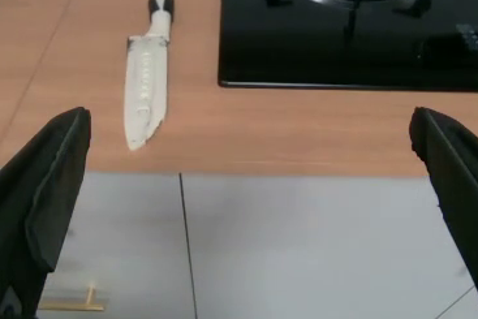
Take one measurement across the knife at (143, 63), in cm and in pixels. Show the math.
True span ≈ 3.9 cm
Endpoints: (126, 62), (166, 66)
Span in the image = √((166 - 126)² + (66 - 62)²) = 40 px
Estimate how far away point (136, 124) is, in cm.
36.8
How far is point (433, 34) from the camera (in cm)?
47.1
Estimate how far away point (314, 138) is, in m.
0.38
